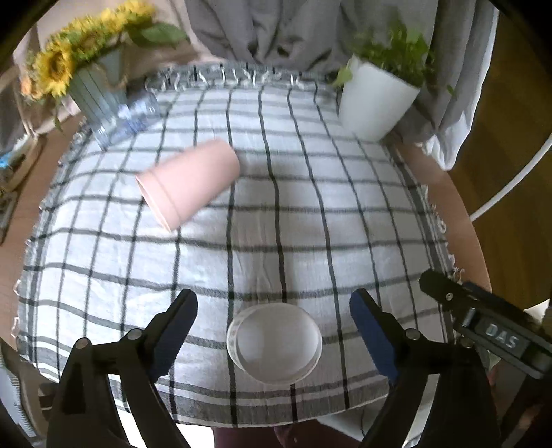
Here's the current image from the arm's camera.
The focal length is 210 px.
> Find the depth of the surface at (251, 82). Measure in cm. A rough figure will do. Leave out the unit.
39
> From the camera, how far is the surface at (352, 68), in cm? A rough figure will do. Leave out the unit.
26
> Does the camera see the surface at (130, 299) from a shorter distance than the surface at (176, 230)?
yes
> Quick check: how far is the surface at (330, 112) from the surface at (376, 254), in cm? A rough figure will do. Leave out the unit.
33
